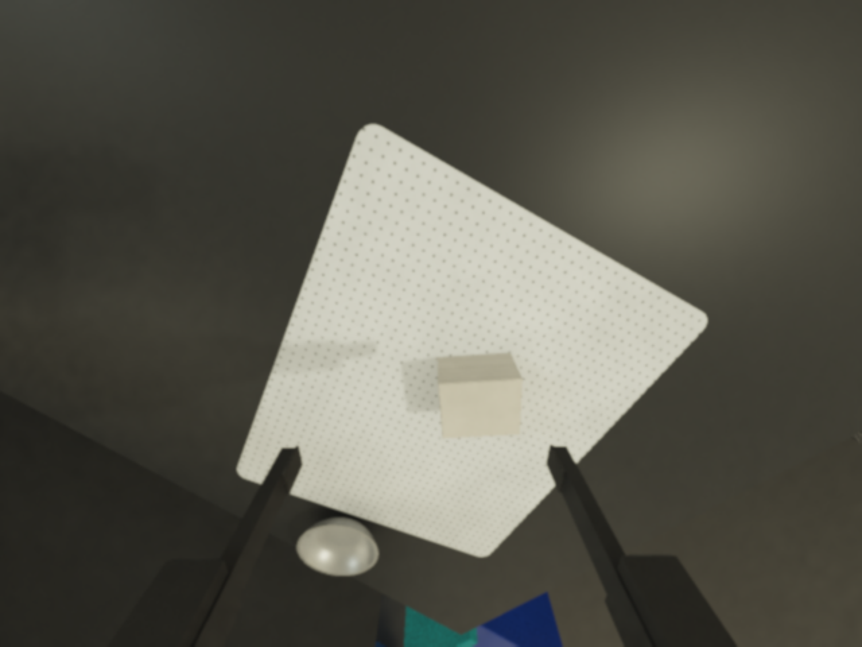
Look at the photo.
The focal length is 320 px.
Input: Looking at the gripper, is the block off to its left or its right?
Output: Right.
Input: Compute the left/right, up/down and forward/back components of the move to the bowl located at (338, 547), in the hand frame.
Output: 9.9 centimetres left, then 26.6 centimetres down, then 12.6 centimetres forward.
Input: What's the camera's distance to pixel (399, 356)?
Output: 26.2 centimetres.
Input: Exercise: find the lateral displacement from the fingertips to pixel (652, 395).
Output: 19.7 centimetres right.
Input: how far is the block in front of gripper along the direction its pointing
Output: 8.7 centimetres.
